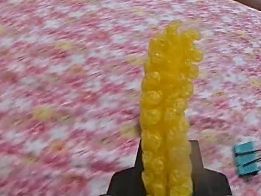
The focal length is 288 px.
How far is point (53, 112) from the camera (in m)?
0.18
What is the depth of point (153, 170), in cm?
8.2
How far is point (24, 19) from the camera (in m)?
0.22
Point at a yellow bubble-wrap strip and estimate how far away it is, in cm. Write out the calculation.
Location: (168, 120)
Edge pixels: (140, 151), (190, 153)
Size in pixels = √((190 - 140)² + (153 - 151)²) = 50 px
Physical size ≈ 1.5 cm
Depth = focal length × physical size / size in pixels = 288 × 1.5 / 50 = 8.6 cm
